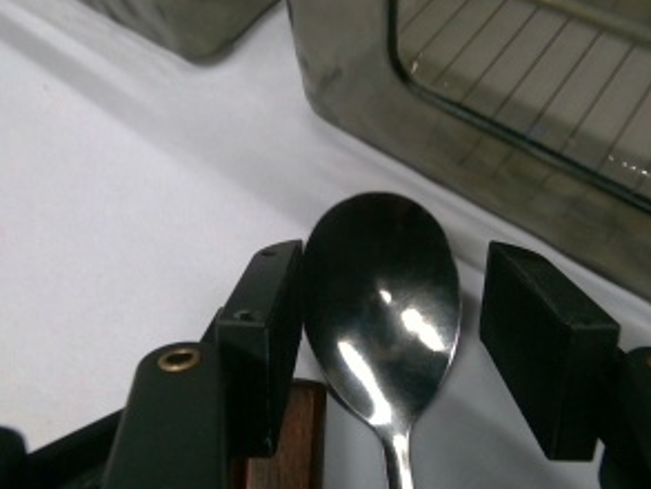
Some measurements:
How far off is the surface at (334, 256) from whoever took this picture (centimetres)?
9.2cm
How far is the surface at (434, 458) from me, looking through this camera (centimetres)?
10.1cm
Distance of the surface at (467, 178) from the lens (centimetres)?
11.7cm
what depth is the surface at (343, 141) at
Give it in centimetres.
14.0cm
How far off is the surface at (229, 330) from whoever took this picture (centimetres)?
6.9cm
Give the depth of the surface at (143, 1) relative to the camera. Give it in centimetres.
14.7cm
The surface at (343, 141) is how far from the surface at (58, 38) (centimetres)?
11.7cm
